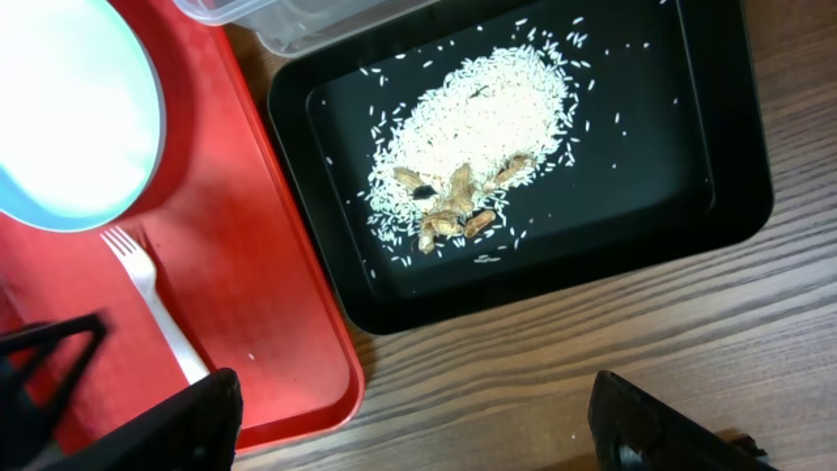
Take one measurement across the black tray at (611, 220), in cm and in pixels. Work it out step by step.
Physical size ~ 27.5 cm
Opposite edges: (297, 198), (752, 79)
Size in pixels = sqrt((752 - 297)**2 + (198 - 79)**2) = 470 px
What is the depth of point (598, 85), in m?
0.272
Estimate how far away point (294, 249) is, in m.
0.323
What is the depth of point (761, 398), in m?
0.309
